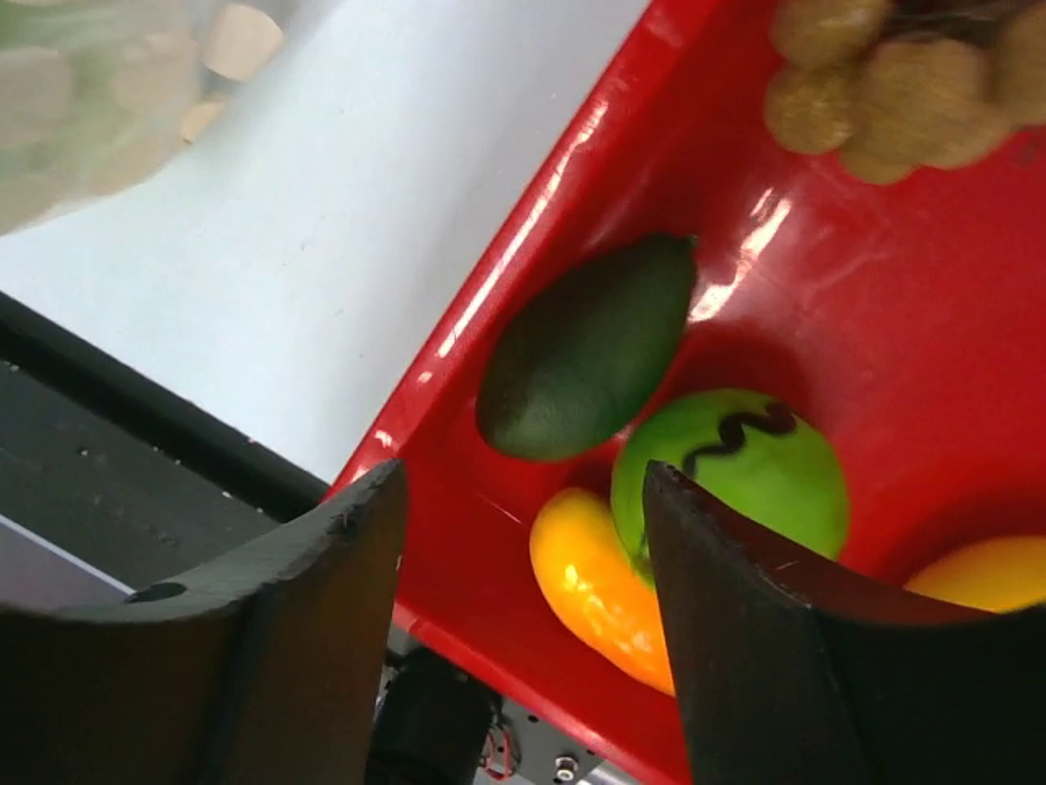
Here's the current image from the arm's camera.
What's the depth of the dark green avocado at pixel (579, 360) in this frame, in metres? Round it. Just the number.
0.22

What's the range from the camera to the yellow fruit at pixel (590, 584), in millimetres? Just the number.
263

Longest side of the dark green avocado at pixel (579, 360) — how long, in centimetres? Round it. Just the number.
10

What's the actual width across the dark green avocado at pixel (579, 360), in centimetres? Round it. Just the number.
5

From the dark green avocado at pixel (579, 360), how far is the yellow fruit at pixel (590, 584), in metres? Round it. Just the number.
0.10

